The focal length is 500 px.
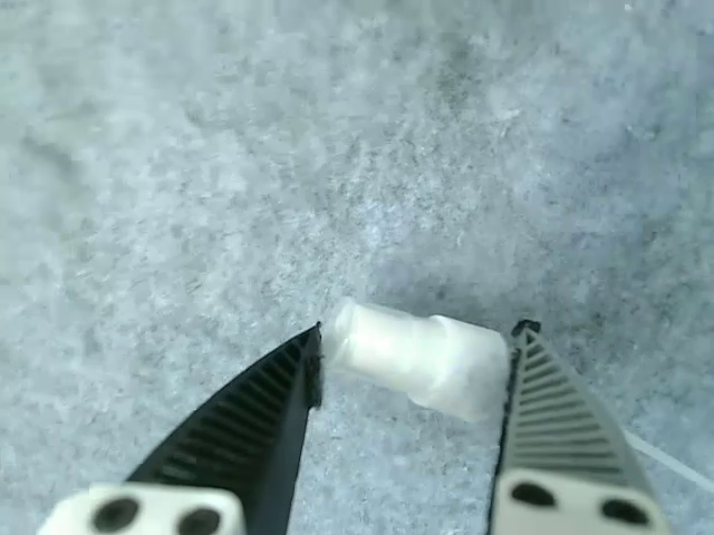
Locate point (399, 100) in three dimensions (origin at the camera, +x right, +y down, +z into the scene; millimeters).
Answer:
(10, -40, 120)

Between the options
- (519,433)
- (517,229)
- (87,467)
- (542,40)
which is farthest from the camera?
(87,467)

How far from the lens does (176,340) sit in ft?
0.502

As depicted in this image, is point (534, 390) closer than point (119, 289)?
Yes

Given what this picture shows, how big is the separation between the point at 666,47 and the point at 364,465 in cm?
15.0

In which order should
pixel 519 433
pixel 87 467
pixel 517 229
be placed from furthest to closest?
1. pixel 87 467
2. pixel 517 229
3. pixel 519 433

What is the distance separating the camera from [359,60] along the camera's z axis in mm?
116

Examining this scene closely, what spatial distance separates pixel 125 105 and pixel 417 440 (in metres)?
0.133

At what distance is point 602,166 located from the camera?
0.128m

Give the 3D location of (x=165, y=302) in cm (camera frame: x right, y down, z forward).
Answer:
(-5.5, 1.0, 14.7)

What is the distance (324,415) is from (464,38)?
11.8cm

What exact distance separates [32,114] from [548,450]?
13.5 centimetres

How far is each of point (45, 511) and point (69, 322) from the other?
9.1 centimetres

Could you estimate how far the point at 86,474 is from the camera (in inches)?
7.08

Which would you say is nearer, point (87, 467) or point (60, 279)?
point (60, 279)

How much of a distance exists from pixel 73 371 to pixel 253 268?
71 mm

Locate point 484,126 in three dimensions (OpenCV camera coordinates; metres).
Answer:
(0.031, -0.034, 0.123)

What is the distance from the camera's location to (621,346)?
152 mm

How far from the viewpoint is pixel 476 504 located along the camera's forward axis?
0.602 ft

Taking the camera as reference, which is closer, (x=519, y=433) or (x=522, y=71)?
(x=519, y=433)

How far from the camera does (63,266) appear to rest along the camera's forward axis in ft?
0.465

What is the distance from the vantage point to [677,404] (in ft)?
0.533

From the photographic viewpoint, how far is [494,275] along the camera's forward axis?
0.142 meters
